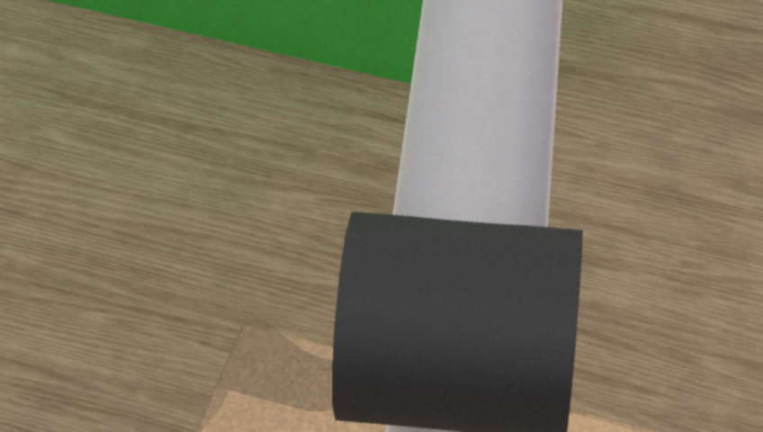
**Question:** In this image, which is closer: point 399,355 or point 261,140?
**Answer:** Point 399,355 is nearer.

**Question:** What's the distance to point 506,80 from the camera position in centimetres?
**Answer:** Looks like 88.1 centimetres.

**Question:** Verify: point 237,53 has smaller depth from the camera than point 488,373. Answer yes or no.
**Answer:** no

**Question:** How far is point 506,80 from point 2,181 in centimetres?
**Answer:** They're about 149.3 centimetres apart.

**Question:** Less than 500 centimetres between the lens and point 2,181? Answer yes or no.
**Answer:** yes

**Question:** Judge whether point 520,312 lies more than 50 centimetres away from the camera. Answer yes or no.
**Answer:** yes

